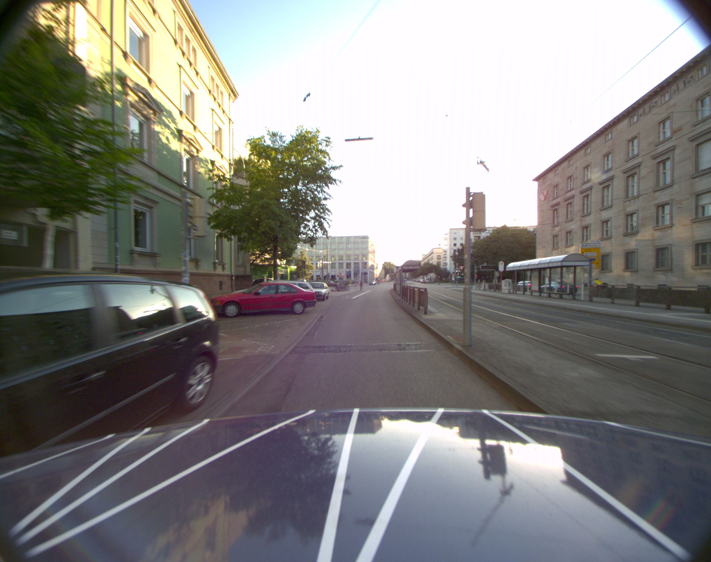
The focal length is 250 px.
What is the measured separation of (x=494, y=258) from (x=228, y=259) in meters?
76.4

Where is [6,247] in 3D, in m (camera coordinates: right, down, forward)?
(-10.70, -1.11, 7.62)

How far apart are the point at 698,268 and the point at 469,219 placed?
31461 millimetres

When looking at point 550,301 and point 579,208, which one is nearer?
point 550,301

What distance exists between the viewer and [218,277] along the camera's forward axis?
1706cm

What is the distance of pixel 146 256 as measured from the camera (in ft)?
35.1

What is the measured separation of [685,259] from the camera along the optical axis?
22372 mm

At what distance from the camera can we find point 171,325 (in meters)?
2.68

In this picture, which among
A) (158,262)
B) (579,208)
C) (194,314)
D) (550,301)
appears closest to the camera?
(194,314)

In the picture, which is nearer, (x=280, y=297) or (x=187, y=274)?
(x=280, y=297)

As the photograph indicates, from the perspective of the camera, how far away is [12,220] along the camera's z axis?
6.38 m

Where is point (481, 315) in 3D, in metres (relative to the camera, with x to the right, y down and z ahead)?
(5.79, 1.47, 11.57)

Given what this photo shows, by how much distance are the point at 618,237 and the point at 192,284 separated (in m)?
43.0

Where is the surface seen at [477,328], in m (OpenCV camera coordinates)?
(3.73, 1.37, 7.70)

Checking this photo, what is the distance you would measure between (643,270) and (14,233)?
44.7m

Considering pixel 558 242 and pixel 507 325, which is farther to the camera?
pixel 558 242

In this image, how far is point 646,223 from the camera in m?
25.9

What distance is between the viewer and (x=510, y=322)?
9545 mm

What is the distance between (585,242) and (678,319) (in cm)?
3270

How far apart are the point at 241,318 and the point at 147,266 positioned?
193 inches

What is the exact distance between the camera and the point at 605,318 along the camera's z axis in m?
10.3

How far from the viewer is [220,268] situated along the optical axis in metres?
17.6

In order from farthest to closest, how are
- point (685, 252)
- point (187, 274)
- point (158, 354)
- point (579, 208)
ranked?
point (579, 208), point (685, 252), point (187, 274), point (158, 354)
